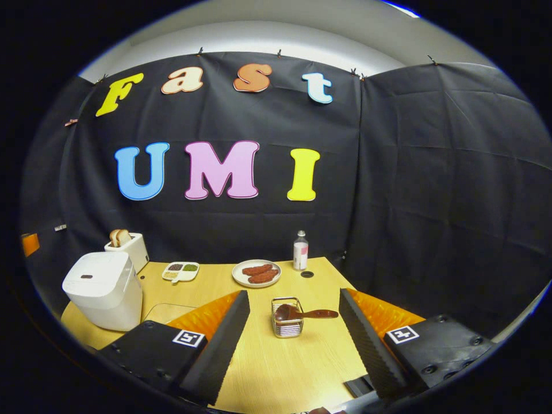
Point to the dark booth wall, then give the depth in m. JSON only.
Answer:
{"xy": [440, 172], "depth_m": 0.578}

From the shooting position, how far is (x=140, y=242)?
0.670 meters

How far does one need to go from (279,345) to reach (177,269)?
21.89 inches

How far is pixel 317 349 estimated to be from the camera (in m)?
0.309

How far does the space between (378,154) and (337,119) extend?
1.196ft

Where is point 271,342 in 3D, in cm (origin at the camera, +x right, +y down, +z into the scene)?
(-2.2, 38.9, 34.6)

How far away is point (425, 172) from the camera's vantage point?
656 millimetres

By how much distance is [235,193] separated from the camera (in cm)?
86.0

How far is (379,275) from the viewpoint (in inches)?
33.63

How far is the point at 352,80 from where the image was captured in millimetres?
1037

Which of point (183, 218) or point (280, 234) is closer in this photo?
point (183, 218)

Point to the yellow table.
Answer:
(279,368)

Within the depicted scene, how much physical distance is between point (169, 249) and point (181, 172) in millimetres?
440

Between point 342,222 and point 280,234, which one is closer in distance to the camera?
point 280,234

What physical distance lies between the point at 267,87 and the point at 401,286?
145.0 centimetres

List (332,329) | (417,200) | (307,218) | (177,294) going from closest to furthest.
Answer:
(332,329) → (177,294) → (417,200) → (307,218)

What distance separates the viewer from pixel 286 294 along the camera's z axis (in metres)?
0.569

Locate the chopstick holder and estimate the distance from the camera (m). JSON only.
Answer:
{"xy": [288, 330], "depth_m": 0.346}

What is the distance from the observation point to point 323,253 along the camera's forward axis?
3.435 ft

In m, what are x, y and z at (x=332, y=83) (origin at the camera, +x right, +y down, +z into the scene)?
(0.375, -1.015, 0.981)
